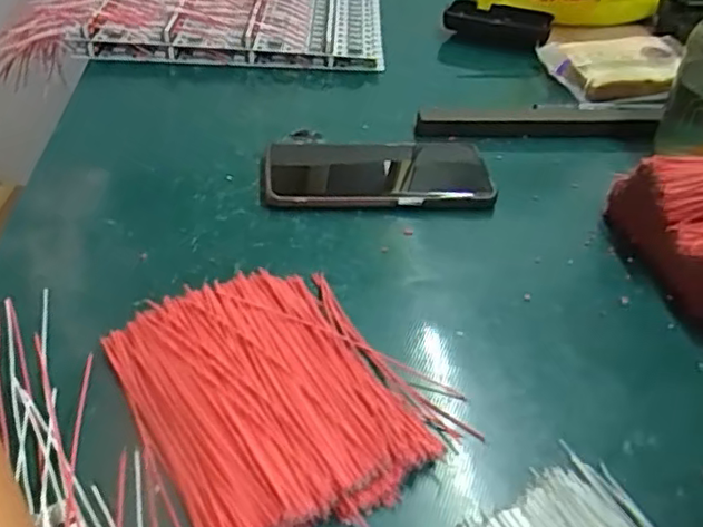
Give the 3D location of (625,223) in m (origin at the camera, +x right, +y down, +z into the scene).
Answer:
(0.180, -0.027, 0.474)

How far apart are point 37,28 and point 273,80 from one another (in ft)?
0.802

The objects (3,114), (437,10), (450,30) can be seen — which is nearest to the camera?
(450,30)

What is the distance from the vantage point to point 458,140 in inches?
22.87

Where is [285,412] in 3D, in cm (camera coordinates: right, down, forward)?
(-3.1, 7.0, 33.3)

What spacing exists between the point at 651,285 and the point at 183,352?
29.2cm

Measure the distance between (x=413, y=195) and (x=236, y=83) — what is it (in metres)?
0.251

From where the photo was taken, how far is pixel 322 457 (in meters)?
0.320

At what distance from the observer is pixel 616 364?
1.327 ft

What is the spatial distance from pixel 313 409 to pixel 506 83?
1.518 feet

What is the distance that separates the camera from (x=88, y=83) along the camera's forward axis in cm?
65.6

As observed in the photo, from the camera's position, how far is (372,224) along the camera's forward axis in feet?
1.615

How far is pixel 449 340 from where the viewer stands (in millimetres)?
410

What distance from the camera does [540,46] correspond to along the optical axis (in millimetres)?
706

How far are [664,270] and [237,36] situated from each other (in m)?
0.435

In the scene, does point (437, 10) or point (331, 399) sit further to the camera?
point (437, 10)

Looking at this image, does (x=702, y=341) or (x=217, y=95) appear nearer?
(x=702, y=341)

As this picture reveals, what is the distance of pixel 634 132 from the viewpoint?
1.956ft

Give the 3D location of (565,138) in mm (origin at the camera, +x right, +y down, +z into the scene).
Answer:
(178, -104, 596)

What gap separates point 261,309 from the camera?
390 mm

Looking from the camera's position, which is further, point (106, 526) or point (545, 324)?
point (545, 324)

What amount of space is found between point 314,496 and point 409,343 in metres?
0.123

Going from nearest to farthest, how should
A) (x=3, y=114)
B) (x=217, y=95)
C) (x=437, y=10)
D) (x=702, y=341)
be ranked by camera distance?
(x=702, y=341), (x=217, y=95), (x=437, y=10), (x=3, y=114)
